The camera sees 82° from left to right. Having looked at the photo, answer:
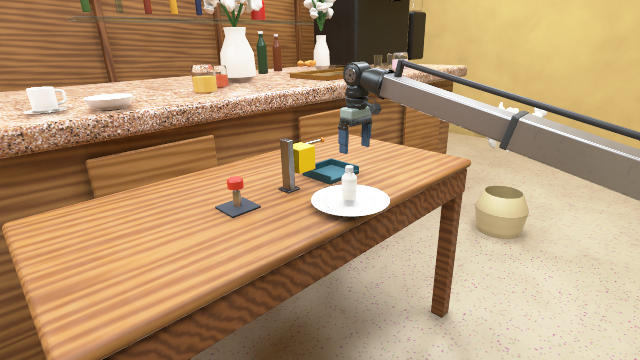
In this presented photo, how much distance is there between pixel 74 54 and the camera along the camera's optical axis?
3.33 m

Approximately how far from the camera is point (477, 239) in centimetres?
265.1

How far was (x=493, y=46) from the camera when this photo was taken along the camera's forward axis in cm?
486.4

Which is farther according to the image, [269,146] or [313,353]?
[269,146]

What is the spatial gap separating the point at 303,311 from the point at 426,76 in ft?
6.52

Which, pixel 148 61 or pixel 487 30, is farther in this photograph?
pixel 487 30

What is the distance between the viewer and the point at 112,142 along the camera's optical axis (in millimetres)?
1525

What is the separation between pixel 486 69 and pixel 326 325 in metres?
4.43

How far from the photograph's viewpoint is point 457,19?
16.746 feet

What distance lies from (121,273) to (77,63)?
3278 mm

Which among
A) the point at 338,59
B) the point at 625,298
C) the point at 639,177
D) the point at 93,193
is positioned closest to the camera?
the point at 639,177

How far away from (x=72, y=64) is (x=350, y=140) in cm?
286.7

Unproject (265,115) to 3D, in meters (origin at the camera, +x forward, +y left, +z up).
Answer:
(2.028, 0.299, 0.354)

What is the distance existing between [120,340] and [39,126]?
3.116 ft

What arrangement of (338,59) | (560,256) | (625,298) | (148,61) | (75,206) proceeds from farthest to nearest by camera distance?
(148,61)
(338,59)
(560,256)
(625,298)
(75,206)

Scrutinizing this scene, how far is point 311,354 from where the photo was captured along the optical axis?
171.6cm

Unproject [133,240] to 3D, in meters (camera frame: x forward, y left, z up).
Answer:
(1.040, 0.525, -0.170)

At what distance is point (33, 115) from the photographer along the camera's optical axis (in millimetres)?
1423

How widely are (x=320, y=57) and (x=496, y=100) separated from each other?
3.06 m

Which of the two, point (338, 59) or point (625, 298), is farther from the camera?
point (338, 59)

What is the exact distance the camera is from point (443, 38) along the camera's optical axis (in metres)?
5.32

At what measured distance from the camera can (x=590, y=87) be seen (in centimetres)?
423.8

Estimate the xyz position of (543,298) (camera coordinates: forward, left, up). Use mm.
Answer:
(2041, -1235, -655)
